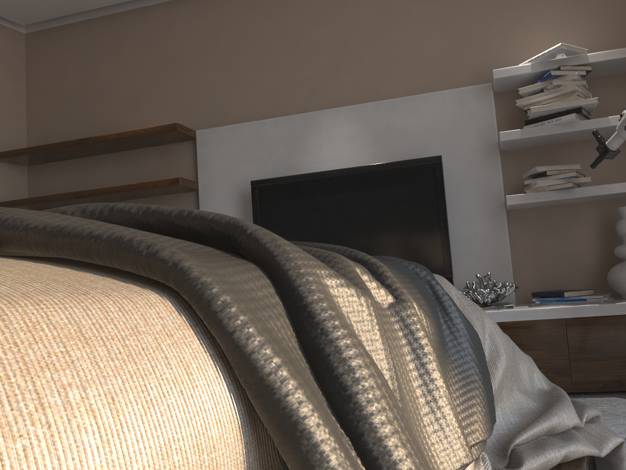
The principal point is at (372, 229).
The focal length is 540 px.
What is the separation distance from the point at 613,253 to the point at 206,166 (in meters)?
2.38

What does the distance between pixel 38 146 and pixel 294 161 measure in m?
1.68

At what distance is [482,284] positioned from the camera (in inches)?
105

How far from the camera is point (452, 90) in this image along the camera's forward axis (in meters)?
2.98

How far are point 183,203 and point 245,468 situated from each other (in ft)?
10.7

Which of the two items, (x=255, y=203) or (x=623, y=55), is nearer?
(x=623, y=55)

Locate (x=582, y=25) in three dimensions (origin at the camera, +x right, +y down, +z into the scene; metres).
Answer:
(1.13, -1.09, 2.88)

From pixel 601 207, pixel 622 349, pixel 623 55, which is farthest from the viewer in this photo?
pixel 601 207

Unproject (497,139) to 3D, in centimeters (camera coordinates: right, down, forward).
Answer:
(67, -48, 290)

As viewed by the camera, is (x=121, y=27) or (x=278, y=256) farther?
(x=121, y=27)

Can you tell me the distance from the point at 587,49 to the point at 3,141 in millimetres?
3682

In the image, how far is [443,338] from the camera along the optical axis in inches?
28.7

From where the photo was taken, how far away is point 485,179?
290 cm

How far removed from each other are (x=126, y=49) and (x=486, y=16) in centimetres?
234

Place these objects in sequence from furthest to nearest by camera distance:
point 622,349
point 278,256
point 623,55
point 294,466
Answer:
point 623,55 → point 622,349 → point 278,256 → point 294,466

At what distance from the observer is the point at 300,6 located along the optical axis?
3.30 metres

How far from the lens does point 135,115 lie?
3.52 meters

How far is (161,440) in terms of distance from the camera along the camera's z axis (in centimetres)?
28

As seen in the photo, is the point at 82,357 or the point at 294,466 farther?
the point at 294,466

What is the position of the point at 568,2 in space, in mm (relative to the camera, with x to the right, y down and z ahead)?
(1065, -1226, 2909)

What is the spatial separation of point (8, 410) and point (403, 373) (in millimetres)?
355

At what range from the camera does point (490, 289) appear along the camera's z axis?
2584mm

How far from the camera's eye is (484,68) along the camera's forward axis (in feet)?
9.81
